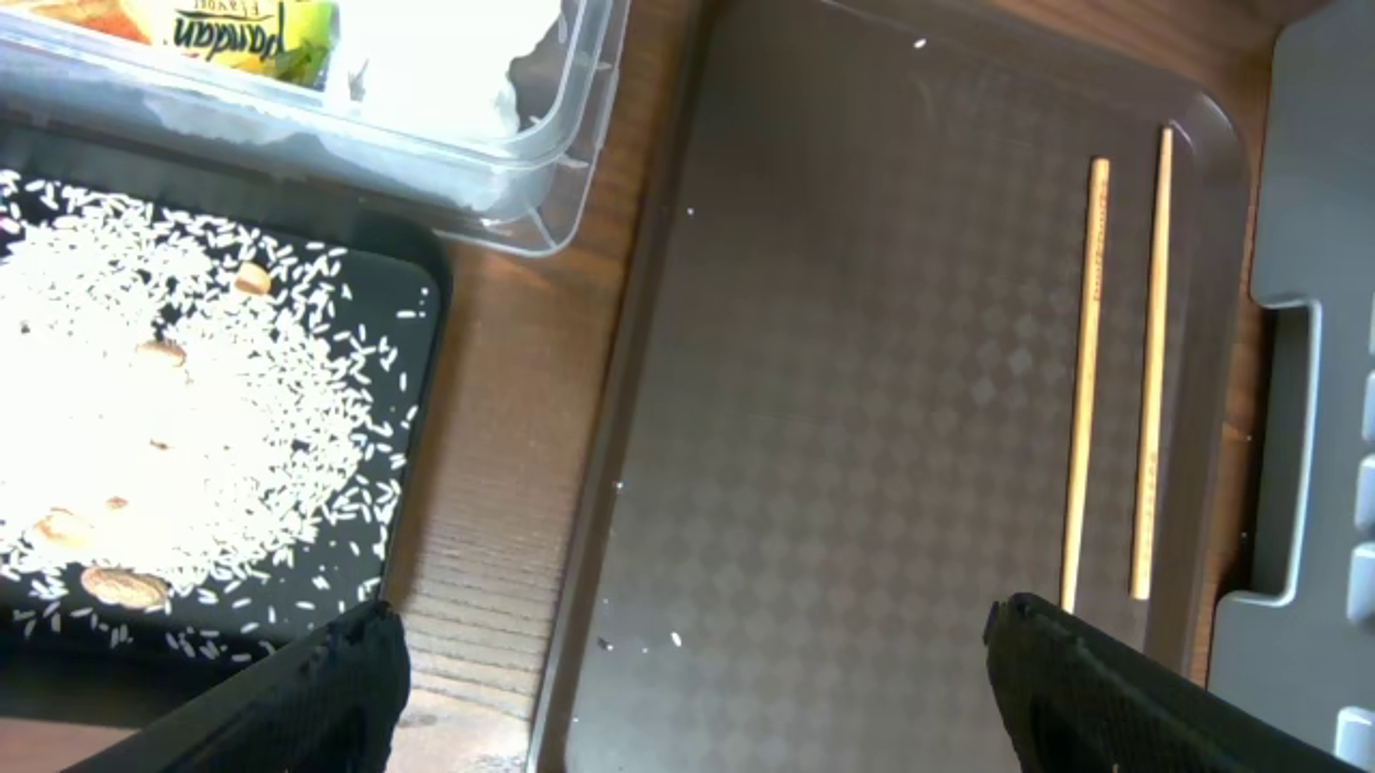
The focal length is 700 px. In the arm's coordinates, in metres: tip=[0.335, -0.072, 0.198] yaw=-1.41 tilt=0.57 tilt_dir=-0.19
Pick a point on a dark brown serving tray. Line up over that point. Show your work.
Dark brown serving tray: pixel (823, 494)
Spot straight below the gripper: (582, 503)
Offset right in the picture ≈ 0.108 m
Offset up in the picture ≈ 0.004 m
Picture right, in the arm's axes = (cos(yaw), sin(yaw)) = (cos(-1.41), sin(-1.41)) = (0.160, -0.987)
Picture up, in the arm's axes = (-sin(yaw), cos(yaw)) = (0.987, 0.160)
Move = offset right * picture right + offset up * picture up = 0.108 * (0.160, -0.987) + 0.004 * (0.987, 0.160) = (0.021, -0.106) m
Goal = tip + move = (0.335, -0.072) + (0.021, -0.106) = (0.356, -0.178) m
Distance to move = sqrt(0.021^2 + (-0.106)^2) = 0.108 m
Lined up already (within 0.02 m)? 0.108 >= 0.02, so no
